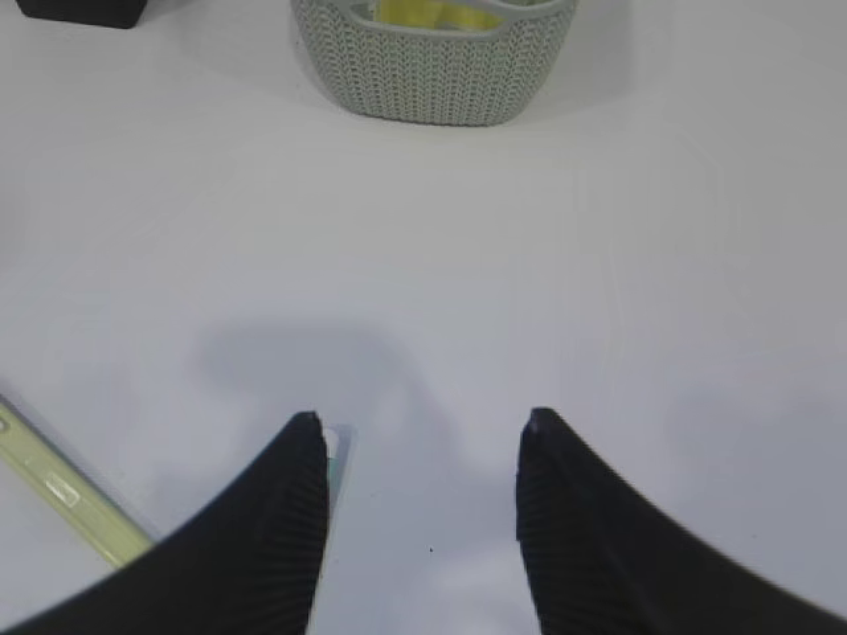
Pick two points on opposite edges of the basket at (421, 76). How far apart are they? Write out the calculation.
Physical span ≈ 12.7 cm
Opposite edges: (314, 62), (552, 62)
Span in pixels = 552 − 314 = 238 px
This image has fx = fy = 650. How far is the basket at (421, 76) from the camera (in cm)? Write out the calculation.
Depth = focal length × physical span / span in pixels = 650 × 12.7 / 238 = 34.7 cm
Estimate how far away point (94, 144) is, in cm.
37.0
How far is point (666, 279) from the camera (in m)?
0.336
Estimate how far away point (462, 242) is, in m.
0.344
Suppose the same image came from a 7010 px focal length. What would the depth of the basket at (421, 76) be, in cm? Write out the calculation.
Depth = focal length × physical span / span in pixels = 7010 × 12.7 / 238 = 374.1 cm
